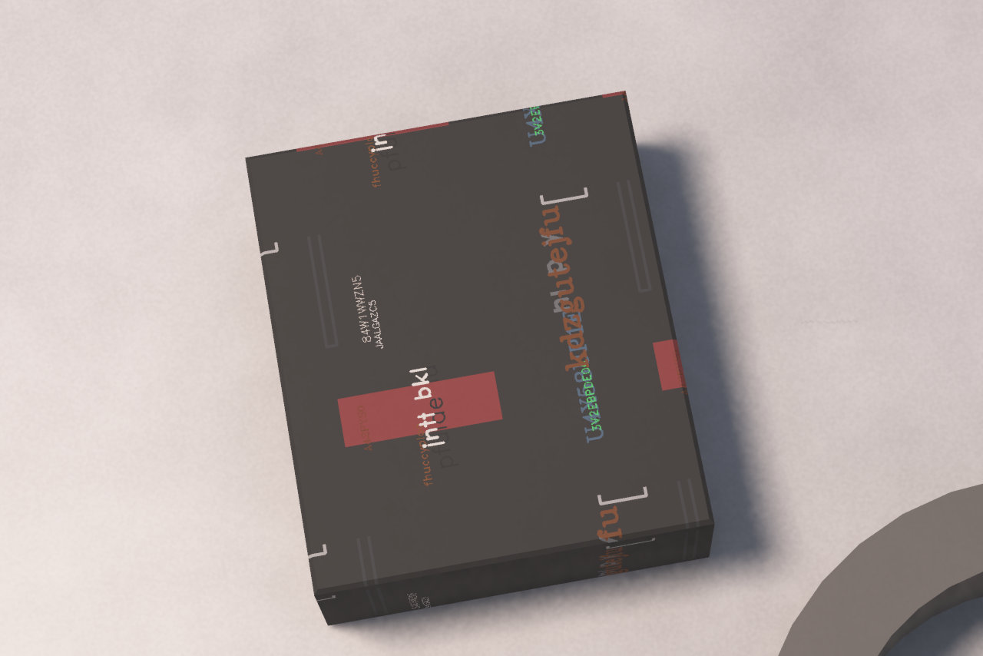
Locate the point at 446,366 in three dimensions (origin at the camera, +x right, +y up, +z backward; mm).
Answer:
(-8, -7, -483)

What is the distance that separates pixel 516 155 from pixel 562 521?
0.068 m

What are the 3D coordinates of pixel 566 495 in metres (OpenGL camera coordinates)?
(0.013, -0.029, -0.475)

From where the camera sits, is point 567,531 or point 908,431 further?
point 908,431

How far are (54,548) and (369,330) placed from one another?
7.2cm

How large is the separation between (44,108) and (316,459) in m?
0.099

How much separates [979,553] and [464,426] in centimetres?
9.1

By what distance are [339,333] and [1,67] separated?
97 mm

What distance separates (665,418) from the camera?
0.478m

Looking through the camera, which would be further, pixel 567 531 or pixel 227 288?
pixel 227 288

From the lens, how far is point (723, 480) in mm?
502

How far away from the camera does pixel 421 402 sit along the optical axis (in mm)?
481

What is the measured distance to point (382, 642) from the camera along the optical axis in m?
0.495

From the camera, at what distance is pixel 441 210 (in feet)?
1.612

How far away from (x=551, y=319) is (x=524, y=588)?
1.95 inches

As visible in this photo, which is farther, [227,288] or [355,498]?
[227,288]

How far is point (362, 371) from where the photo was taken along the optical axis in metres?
0.483

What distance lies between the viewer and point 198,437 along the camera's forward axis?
0.508 metres

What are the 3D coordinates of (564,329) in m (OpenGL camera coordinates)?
(0.013, 0.000, -0.484)

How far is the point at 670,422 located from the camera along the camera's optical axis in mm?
478

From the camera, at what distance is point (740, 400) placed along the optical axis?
0.506 m
